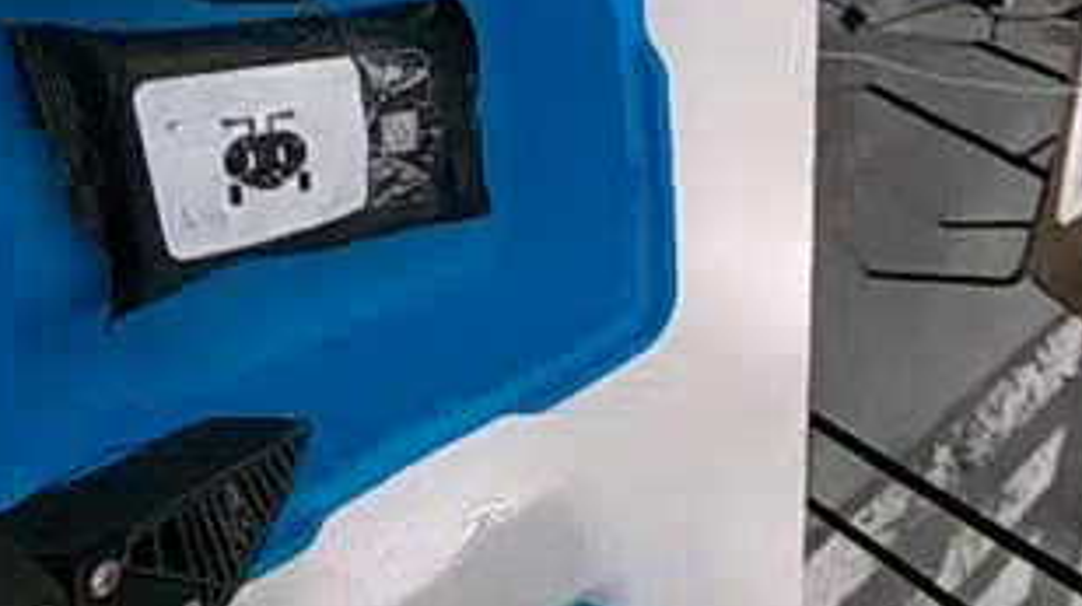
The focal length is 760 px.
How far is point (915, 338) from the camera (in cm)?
245.7
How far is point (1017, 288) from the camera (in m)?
2.88
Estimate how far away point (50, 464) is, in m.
0.24
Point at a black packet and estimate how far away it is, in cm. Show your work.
Pixel: (260, 138)
Endpoints: (64, 170), (476, 140)
Apparent size = √((476 - 64)² + (170 - 140)²) = 413 px
Real size ≈ 13.0 cm
Distance from the camera = focal length × real size / apparent size = 760 × 13.0 / 413 = 23.9 cm
